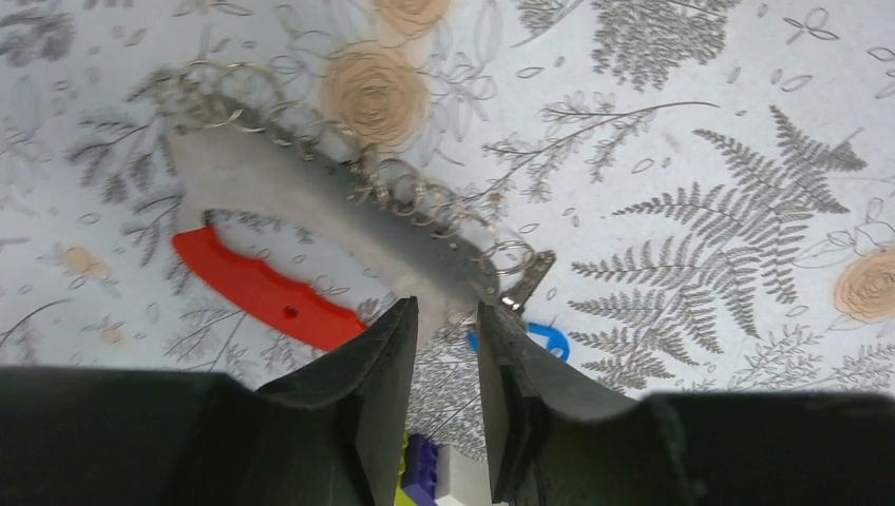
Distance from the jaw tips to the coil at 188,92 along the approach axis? approx. 7.7 cm
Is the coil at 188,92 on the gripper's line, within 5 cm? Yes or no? no
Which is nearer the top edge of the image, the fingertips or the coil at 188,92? the coil at 188,92
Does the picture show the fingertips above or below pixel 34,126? below
